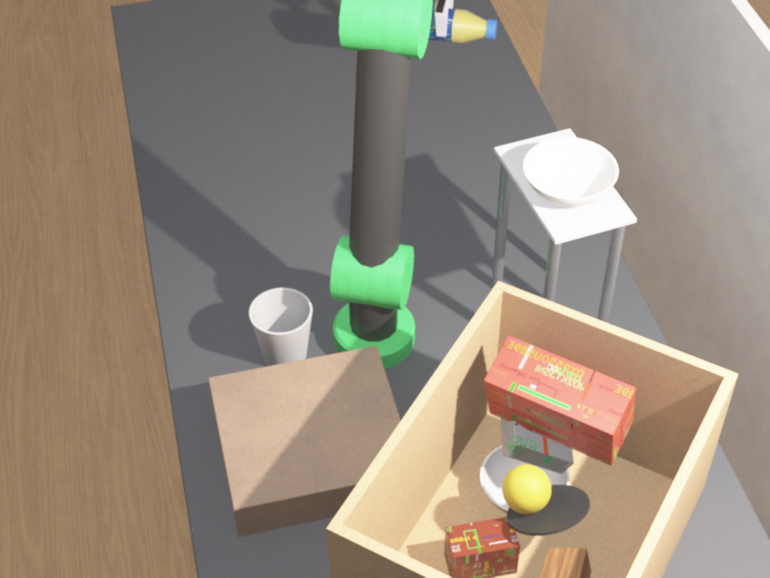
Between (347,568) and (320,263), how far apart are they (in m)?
0.632

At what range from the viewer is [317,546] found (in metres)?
1.532

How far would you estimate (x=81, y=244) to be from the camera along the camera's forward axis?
298.9 centimetres

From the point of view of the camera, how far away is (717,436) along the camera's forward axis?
4.892ft

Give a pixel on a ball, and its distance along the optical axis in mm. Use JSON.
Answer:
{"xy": [526, 489], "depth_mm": 1440}

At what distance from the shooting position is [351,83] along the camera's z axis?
2.161m

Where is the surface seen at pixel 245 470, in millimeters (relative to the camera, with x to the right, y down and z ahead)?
(-169, 220, 1536)

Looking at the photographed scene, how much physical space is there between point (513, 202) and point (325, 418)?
540 mm

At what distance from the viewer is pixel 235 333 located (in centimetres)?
177.0

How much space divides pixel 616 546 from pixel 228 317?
2.055 ft

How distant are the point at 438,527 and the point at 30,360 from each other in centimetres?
146.5

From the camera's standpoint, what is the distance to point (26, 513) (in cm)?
247.4

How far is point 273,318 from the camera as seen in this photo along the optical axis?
5.681 ft

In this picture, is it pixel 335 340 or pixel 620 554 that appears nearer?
pixel 620 554

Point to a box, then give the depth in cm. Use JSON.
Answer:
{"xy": [481, 549], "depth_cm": 145.4}

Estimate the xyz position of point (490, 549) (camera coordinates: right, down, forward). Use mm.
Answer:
(121, 299, 1454)

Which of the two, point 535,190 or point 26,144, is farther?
point 26,144

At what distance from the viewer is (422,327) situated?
1775 mm

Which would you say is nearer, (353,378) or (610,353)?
(610,353)
